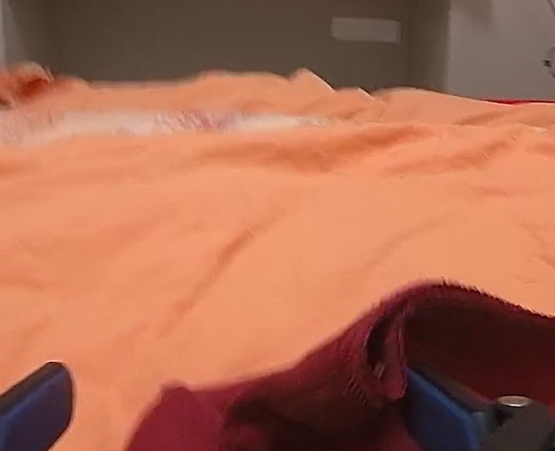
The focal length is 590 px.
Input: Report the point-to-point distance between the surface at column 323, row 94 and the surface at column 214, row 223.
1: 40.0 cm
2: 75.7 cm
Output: 2
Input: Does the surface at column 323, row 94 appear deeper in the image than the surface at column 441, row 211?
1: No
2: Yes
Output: 2
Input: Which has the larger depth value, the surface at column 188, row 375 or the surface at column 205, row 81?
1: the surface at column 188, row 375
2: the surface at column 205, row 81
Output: 2
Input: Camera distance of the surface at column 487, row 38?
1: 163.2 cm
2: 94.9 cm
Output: 1
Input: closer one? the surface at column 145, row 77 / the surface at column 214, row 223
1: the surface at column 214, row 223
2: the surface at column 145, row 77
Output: 1
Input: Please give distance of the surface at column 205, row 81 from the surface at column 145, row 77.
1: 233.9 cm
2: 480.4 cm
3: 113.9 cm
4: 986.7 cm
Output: 3
